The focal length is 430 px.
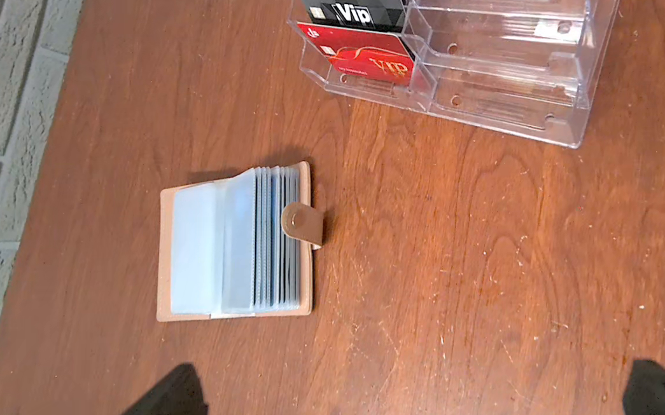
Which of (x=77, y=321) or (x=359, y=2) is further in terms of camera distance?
(x=77, y=321)

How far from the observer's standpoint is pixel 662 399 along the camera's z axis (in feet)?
0.28

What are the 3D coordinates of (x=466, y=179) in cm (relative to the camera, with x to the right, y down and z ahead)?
(8.3, -1.6, 25.6)

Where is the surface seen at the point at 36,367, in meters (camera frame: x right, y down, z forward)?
(-0.330, 0.165, 0.602)

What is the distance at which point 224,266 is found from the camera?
0.36 m

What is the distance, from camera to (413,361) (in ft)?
0.90

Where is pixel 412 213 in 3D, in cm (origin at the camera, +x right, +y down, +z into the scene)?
(5.4, 0.4, 28.0)

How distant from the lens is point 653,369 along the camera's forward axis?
179 mm

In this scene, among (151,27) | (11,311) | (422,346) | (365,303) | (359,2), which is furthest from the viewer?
(11,311)

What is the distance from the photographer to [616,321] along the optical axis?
19.9cm

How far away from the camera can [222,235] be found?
0.36 m

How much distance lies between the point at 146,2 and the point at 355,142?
15.15 inches

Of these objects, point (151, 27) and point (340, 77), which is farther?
point (151, 27)

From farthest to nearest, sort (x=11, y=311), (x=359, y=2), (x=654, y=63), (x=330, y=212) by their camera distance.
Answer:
(x=11, y=311)
(x=330, y=212)
(x=359, y=2)
(x=654, y=63)

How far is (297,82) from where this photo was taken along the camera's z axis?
1.181ft

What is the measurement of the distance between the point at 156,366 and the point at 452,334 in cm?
30.1

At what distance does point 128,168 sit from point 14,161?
0.968ft

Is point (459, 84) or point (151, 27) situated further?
point (151, 27)

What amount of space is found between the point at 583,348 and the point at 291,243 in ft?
0.66

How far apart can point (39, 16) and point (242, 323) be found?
594mm

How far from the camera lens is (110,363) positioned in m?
0.50

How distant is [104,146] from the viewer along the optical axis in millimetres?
572

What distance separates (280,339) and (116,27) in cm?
45.6
